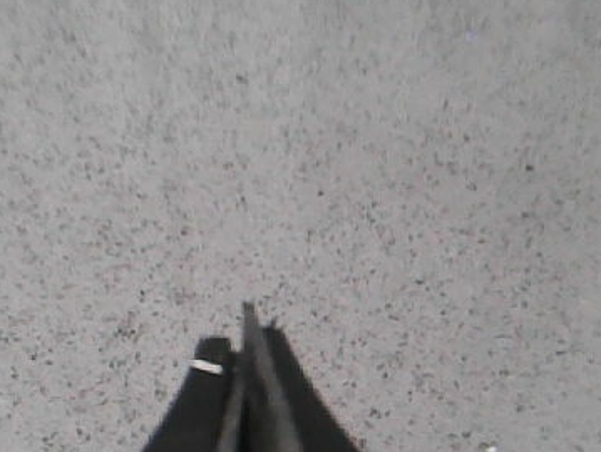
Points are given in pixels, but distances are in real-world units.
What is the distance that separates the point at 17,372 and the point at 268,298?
8.7 centimetres

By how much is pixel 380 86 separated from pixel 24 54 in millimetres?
164

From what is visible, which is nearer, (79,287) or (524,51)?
(79,287)

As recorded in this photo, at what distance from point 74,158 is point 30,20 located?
3.89 inches

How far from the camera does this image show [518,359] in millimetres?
280

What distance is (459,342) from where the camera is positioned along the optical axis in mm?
283

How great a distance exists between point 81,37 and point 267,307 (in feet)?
0.57

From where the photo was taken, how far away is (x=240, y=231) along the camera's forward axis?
0.31 m

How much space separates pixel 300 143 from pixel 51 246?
108mm

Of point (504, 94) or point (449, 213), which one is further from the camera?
point (504, 94)

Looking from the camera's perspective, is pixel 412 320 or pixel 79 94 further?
pixel 79 94

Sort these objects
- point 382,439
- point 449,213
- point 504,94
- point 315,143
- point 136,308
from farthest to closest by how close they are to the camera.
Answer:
point 504,94 > point 315,143 > point 449,213 > point 136,308 > point 382,439

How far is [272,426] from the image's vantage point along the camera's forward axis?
89mm

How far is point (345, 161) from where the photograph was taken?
1.092 feet

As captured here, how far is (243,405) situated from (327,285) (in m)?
0.20

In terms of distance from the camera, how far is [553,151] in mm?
340

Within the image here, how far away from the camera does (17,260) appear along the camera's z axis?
0.972ft

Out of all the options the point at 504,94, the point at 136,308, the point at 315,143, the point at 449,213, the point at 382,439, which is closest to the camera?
the point at 382,439

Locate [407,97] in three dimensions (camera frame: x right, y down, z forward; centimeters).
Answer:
(4.6, -5.5, 35.7)

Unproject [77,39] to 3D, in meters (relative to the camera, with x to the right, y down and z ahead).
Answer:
(-0.105, -0.088, 0.377)

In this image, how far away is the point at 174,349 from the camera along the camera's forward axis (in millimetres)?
276

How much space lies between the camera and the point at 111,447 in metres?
0.25

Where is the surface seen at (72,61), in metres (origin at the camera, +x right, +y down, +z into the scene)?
(-0.104, -0.075, 0.367)
